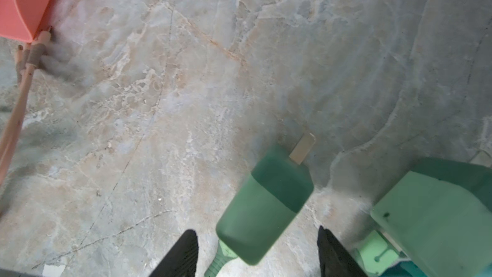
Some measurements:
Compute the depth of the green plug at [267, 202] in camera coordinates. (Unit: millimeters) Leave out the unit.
92
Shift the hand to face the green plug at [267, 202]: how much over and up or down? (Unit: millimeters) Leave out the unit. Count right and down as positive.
6, -16
